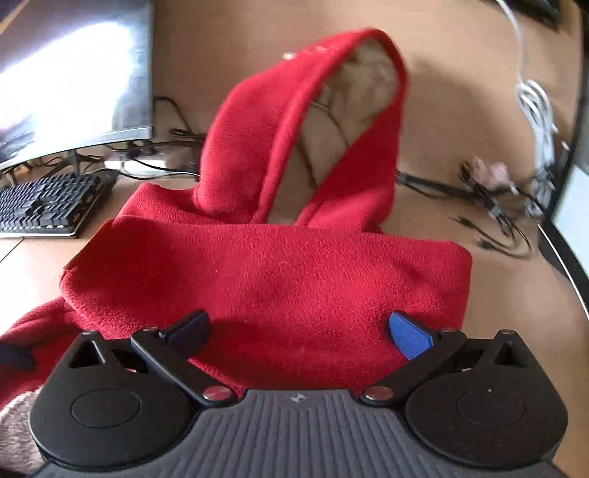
Pixel (x=201, y=121) lies at roughly 34.1cm from the camera.
Out of pixel (x=503, y=336) and pixel (x=496, y=410), closest to the camera is pixel (x=496, y=410).
From where the picture was taken, pixel (x=394, y=460) is about 3.6cm away.
The vector from pixel (x=482, y=403) to pixel (x=345, y=425) has a length of 3.2cm.
The estimated depth of pixel (x=424, y=437) from the camera is 4.0cm.
Measured from the camera, pixel (x=482, y=403) is 4.5cm away.
From the viewpoint of this photo, pixel (x=345, y=425) is 4.6cm away.
